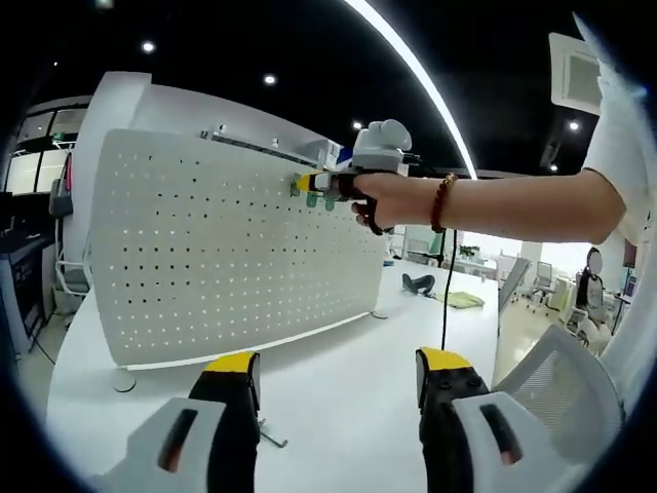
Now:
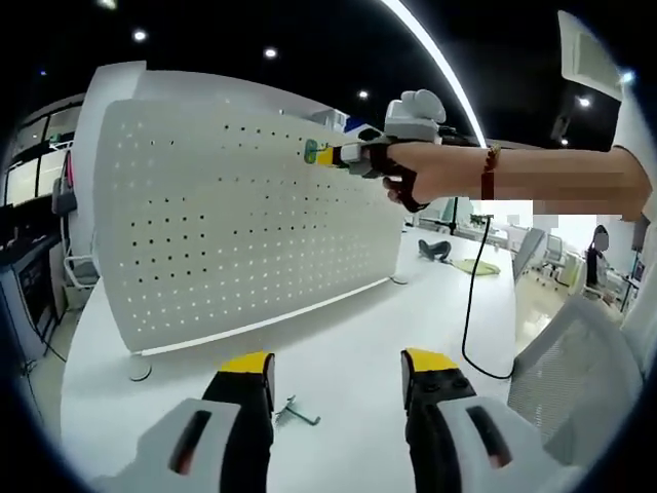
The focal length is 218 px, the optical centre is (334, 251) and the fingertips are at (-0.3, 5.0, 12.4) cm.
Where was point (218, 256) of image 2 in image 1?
[202, 285]
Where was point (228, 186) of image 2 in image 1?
[215, 209]
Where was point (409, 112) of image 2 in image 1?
[375, 142]
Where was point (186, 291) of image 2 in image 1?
[171, 315]
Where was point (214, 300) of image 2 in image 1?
[196, 326]
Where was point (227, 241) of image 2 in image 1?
[211, 272]
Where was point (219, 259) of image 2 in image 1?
[202, 288]
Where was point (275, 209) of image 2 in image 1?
[257, 231]
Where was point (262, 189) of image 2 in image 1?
[245, 211]
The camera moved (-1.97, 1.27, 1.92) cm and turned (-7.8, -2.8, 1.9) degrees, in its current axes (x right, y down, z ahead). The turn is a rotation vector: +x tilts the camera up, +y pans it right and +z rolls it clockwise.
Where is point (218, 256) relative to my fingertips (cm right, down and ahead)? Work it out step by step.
In image 1: (202, 285)
Lens distortion: too large to triangulate
Depth ≈ 29.0 cm
Right of the camera ≈ -17.2 cm
Down from the camera ≈ 0.7 cm
From the fingertips = (right, down, depth) − fingertips = (-17.2, 0.7, 29.0) − (-0.3, 5.0, 12.4) = (-16.9, -4.3, 16.6) cm
Would closing now pinch that exact spot? no
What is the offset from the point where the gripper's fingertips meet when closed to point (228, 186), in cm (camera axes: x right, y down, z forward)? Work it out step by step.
In image 1: (215, 209)
Lens distortion: too large to triangulate
Depth ≈ 27.4 cm
Right of the camera ≈ -15.1 cm
Down from the camera ≈ -9.3 cm
From the fingertips = (right, down, depth) − fingertips = (-15.1, -9.3, 27.4) − (-0.3, 5.0, 12.4) = (-14.8, -14.3, 15.0) cm
Would closing now pinch that exact spot? no
